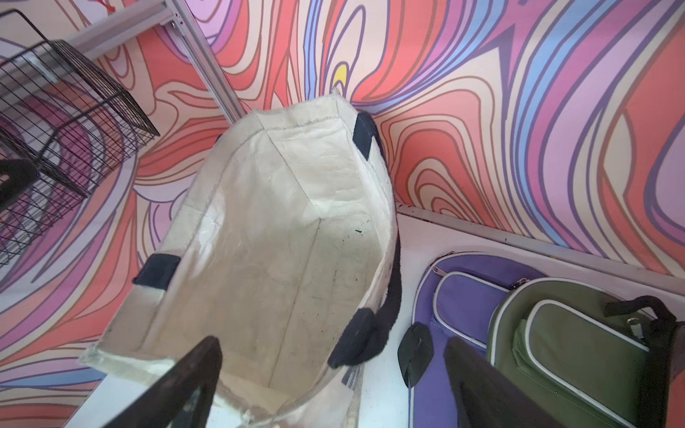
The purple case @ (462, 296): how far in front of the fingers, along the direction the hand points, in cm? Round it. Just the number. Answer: 18
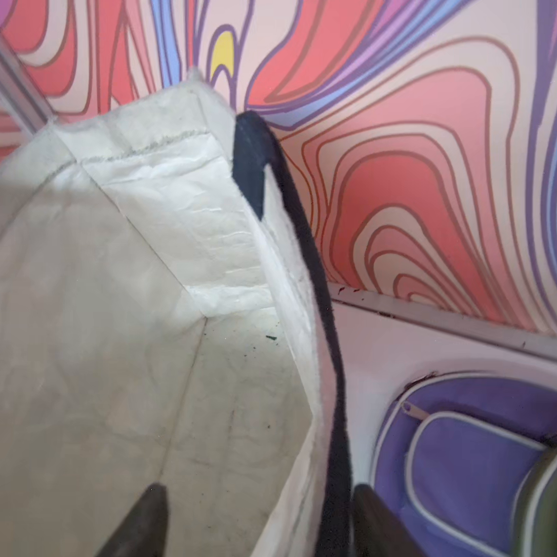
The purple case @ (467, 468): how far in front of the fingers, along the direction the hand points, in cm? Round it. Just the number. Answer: 11
